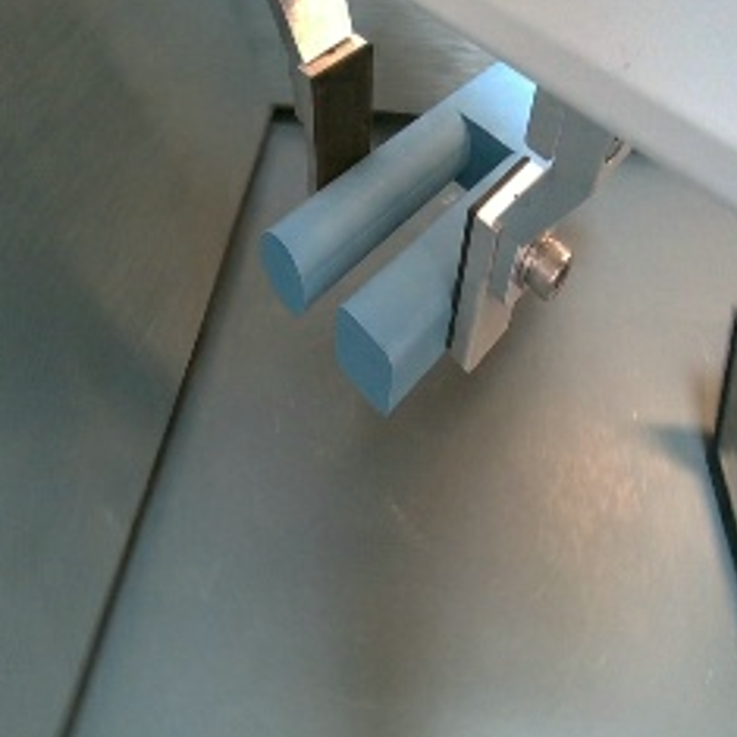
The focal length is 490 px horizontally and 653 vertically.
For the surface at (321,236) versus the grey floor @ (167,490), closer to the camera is the surface at (321,236).
